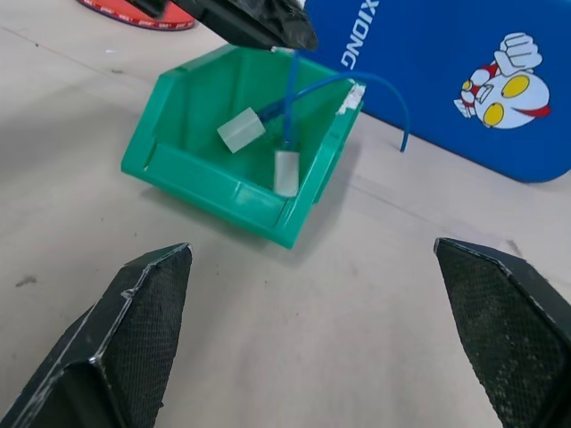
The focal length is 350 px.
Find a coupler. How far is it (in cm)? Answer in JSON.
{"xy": [241, 130], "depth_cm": 25.8}
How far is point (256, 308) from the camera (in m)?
0.19
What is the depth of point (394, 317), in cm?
20.4
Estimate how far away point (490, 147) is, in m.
0.37
